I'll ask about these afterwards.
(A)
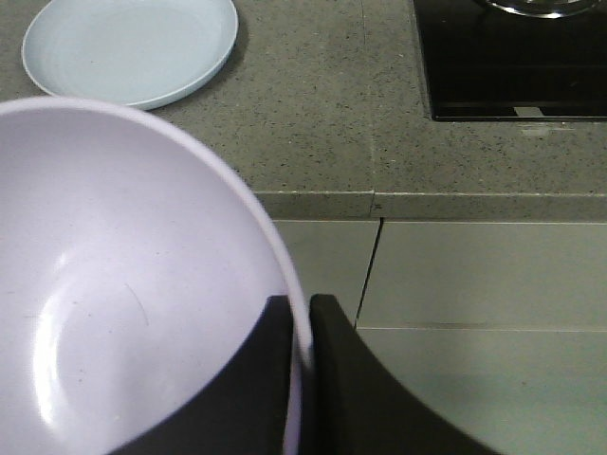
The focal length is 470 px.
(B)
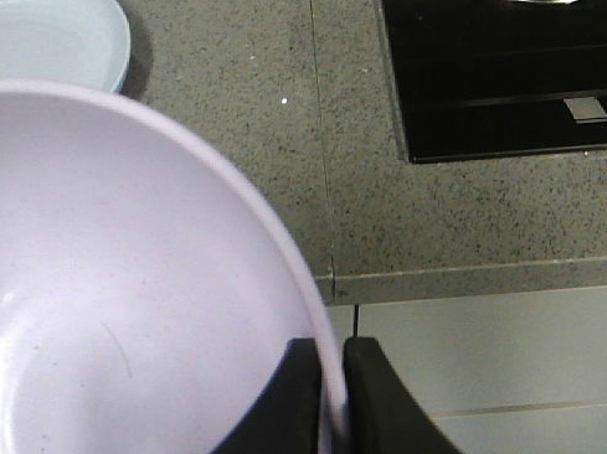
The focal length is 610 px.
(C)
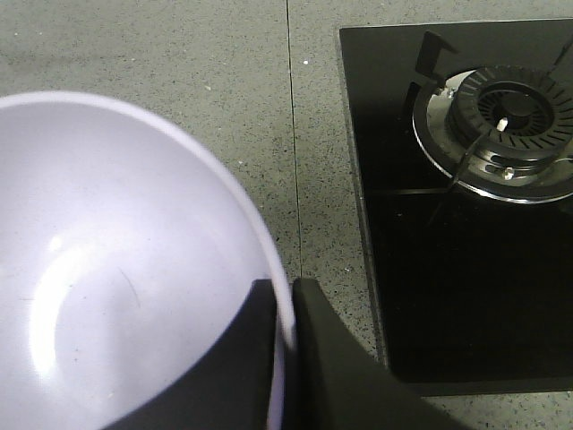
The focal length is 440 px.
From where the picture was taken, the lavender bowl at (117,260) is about 16.2 cm away.
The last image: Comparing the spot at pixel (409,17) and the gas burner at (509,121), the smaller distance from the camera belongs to the gas burner at (509,121).
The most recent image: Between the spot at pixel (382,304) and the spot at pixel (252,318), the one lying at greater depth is the spot at pixel (382,304).
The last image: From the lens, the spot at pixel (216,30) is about 55.0 cm away.
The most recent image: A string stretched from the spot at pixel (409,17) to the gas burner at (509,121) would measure 21.5 cm.
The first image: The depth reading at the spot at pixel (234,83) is 48.6 cm.
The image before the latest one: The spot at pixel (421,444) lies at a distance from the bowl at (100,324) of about 10.7 cm.
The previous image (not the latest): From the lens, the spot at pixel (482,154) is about 41.8 cm away.
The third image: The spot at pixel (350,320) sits 33.2 cm from the camera.
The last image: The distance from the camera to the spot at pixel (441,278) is 34.8 cm.
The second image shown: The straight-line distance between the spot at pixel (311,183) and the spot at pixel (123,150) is 27.9 cm.
